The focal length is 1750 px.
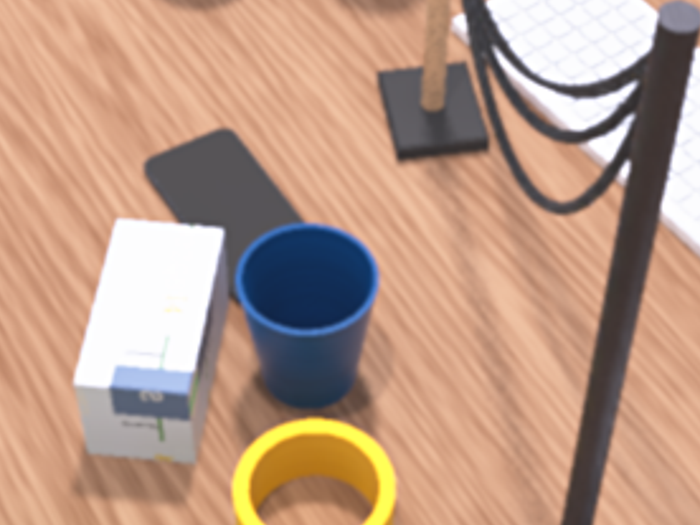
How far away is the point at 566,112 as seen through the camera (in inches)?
48.94

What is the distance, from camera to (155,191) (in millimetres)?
1212

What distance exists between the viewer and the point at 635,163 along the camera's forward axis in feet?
2.375

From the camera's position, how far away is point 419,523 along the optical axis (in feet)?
3.430

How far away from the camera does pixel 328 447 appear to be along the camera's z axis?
1041mm

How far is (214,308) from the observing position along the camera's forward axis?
108.6 cm
